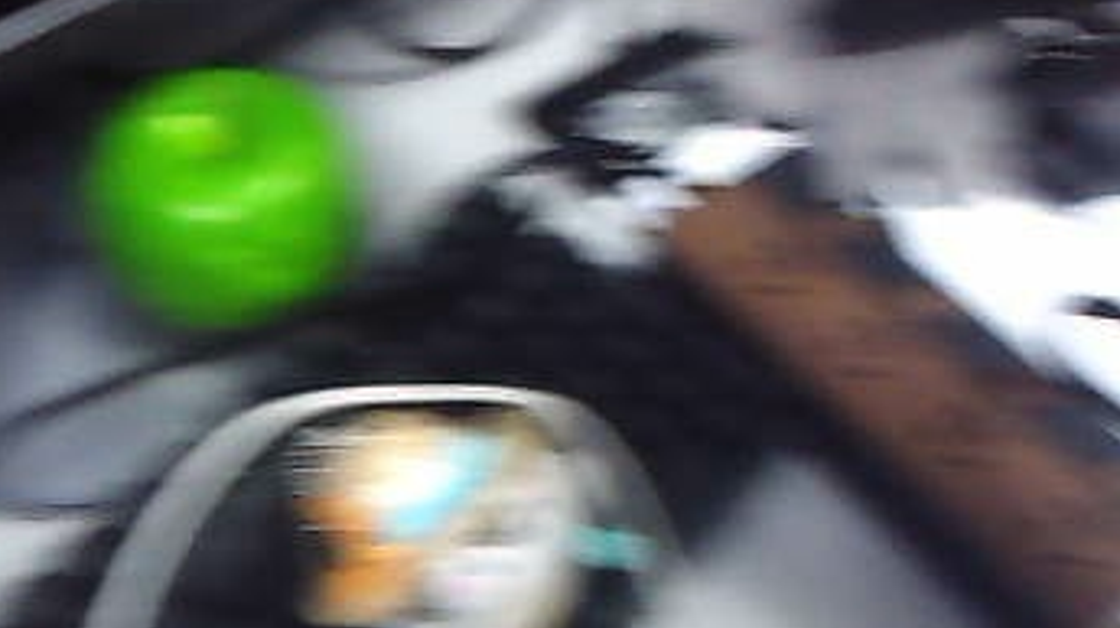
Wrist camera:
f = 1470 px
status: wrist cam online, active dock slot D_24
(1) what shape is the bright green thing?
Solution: It's round, like a ball or an apple.
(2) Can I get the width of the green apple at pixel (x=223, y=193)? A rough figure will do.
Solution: Best guess: 8 cm.
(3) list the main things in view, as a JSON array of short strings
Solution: ["green apple-like object", "long brown strip", "grey curved rim with orange and white contents", "white patches"]
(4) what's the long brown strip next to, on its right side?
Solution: It's next to a bright white patch on its upper right.
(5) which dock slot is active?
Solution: D_24
